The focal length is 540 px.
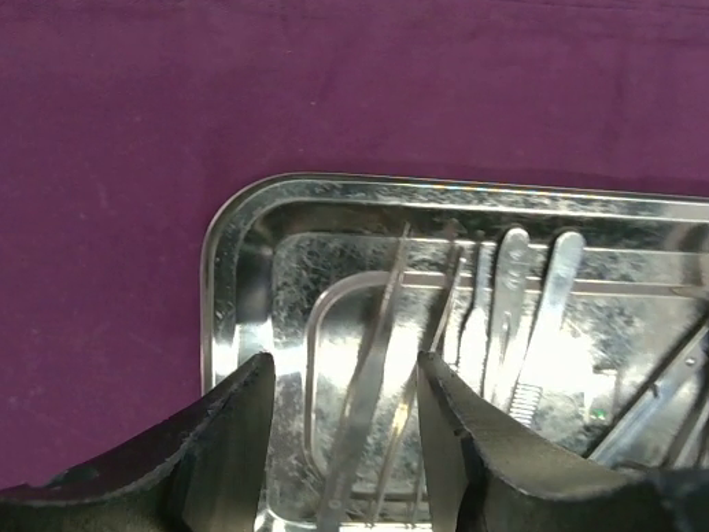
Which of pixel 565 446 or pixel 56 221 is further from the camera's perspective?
pixel 565 446

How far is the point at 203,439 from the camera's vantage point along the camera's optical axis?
88 millimetres

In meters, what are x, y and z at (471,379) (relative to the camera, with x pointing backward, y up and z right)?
(-0.202, -0.043, 0.045)

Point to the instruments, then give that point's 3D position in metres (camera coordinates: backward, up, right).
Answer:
(519, 307), at (-0.195, -0.015, 0.061)

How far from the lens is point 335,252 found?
19.1cm

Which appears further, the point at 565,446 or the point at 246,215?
the point at 565,446

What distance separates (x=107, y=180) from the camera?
0.183 m

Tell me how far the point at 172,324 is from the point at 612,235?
0.163 meters

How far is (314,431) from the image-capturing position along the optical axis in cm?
20.5

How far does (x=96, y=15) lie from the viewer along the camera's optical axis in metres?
0.173

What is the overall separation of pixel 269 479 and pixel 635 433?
0.147 metres

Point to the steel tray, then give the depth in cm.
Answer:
(232, 255), 18.6 cm

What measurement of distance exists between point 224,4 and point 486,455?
0.521ft

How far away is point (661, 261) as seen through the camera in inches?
7.61

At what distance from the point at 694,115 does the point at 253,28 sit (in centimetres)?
15.5

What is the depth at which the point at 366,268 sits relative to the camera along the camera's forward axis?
192 millimetres

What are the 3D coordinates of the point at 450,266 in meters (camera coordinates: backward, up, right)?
(-0.192, 0.000, 0.035)

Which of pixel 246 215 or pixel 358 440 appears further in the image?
pixel 358 440

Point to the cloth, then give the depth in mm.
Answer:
[66, 211], 185 mm

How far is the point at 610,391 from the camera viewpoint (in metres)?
0.204
